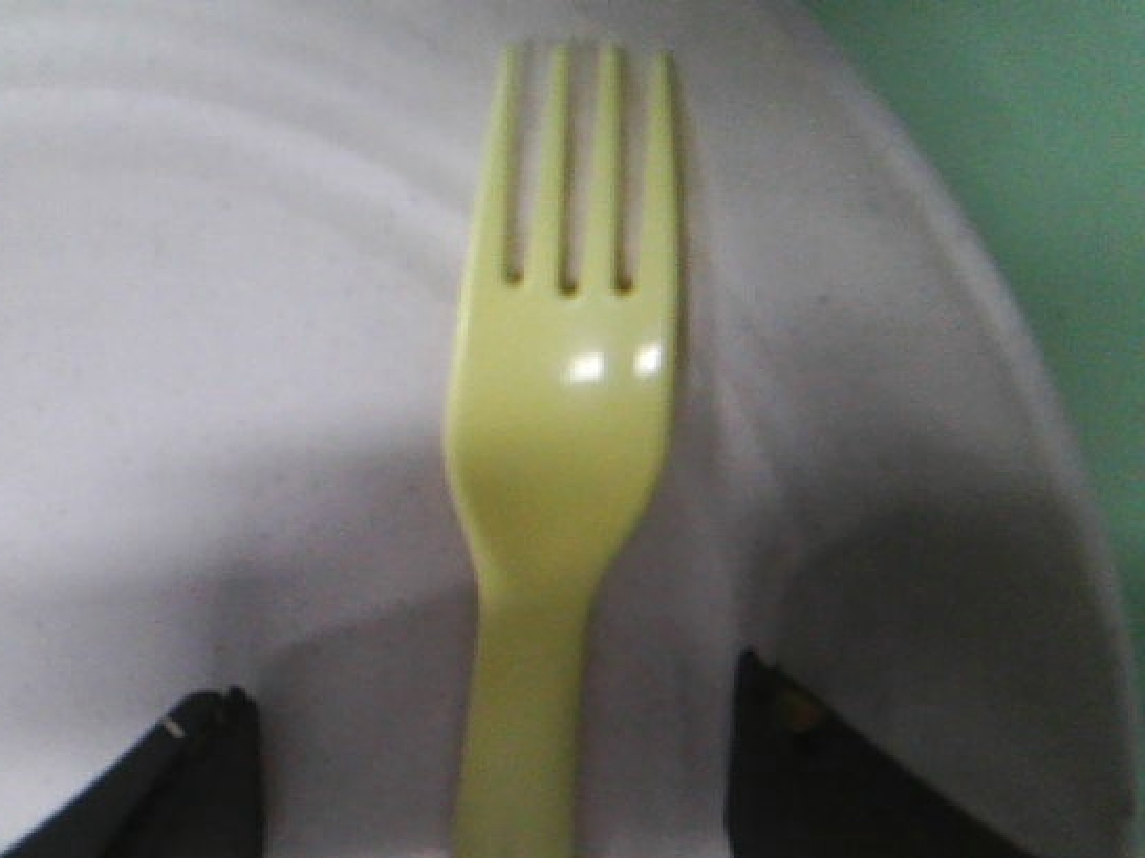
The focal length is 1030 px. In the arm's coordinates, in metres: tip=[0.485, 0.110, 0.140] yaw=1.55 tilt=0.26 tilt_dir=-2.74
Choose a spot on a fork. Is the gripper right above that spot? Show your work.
Fork: at (560, 403)
Going straight down, the gripper lands at: (499, 741)
Gap right in the picture ≈ 0.008 m
Gap up in the picture ≈ 0.040 m
Picture right, in the arm's axes = (cos(yaw), sin(yaw)) = (cos(1.55), sin(1.55)) = (0.021, 1.000)
Picture up, in the arm's axes = (-sin(yaw), cos(yaw)) = (-1.000, 0.021)
Move = gap right * picture right + gap up * picture up = 0.008 * (0.021, 1.000) + 0.040 * (-1.000, 0.021) = (-0.040, 0.009) m
New position = tip + move = (0.485, 0.110) + (-0.040, 0.009) = (0.445, 0.119) m
Distance to move = sqrt((-0.040)^2 + 0.009^2) = 0.041 m
Lined up (within 0.02 m)? 0.041 >= 0.02, so no
